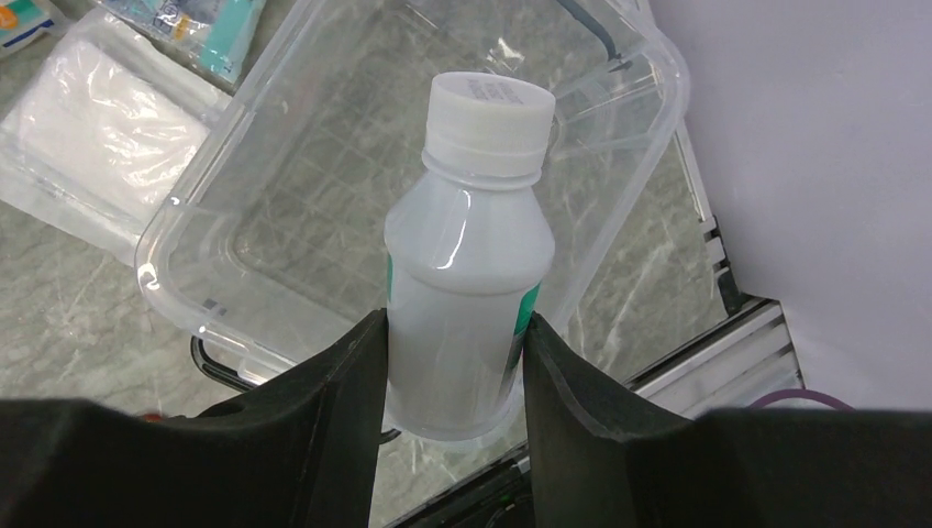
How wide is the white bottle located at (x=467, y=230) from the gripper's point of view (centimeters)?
around 4.0 cm

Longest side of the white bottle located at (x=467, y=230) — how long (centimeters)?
around 10.1 cm

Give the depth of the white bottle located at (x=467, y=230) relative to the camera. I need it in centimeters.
around 10.8 cm

